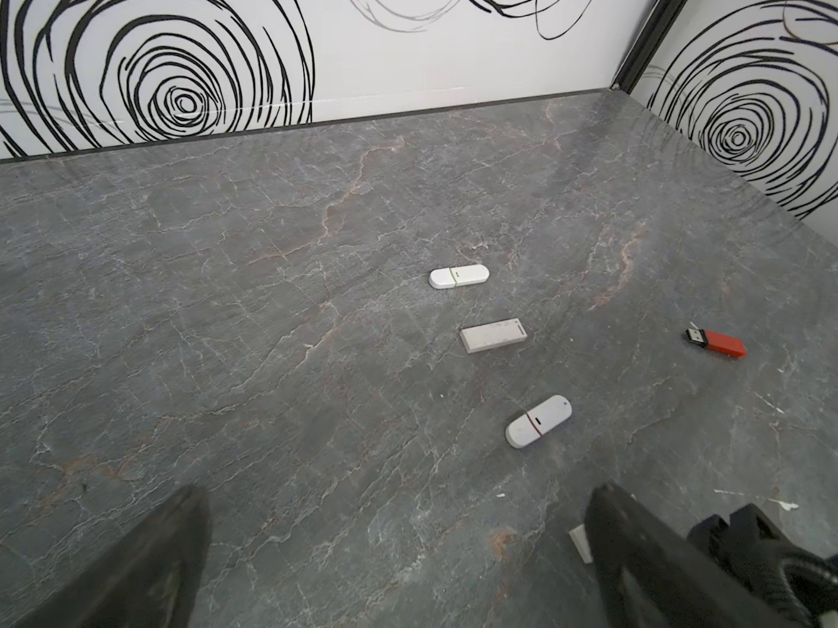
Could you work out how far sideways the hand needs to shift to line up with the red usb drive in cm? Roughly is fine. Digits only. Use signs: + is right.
30

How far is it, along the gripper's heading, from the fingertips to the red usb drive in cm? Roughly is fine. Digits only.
25

